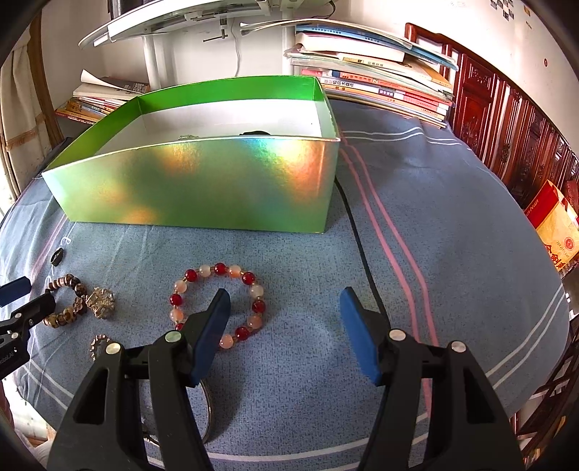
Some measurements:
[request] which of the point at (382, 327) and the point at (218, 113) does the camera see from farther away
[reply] point at (218, 113)
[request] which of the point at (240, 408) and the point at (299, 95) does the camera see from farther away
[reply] point at (299, 95)
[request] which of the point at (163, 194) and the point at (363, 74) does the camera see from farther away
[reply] point at (363, 74)
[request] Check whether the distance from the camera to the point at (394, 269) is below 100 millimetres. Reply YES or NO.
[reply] NO
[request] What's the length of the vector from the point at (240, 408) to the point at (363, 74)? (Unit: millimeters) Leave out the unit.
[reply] 431
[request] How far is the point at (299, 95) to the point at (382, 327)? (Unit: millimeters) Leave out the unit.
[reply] 280
